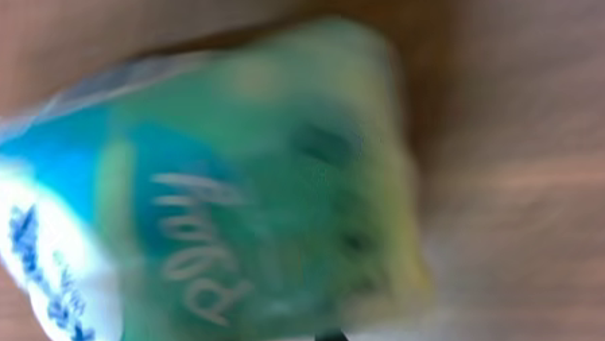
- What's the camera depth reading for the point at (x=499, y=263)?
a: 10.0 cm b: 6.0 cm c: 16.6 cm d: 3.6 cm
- a
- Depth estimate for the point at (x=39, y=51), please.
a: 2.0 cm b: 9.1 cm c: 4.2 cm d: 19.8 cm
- b
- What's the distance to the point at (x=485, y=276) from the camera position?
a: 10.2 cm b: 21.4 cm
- a
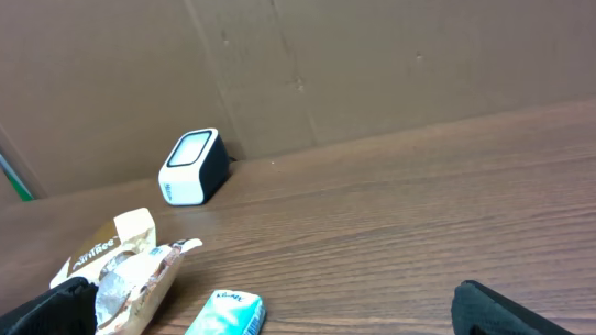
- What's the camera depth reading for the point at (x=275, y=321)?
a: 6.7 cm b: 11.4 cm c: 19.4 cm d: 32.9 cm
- d
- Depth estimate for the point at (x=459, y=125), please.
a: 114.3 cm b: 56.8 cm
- b
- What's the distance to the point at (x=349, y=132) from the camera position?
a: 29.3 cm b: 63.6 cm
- b
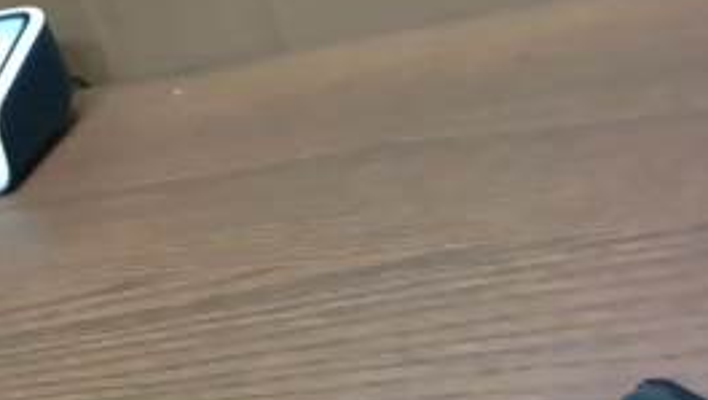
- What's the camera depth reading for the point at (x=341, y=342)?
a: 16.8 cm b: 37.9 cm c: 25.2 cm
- b
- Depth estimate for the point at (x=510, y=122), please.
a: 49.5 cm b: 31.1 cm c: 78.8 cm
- a
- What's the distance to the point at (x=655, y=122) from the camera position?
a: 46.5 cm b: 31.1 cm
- a
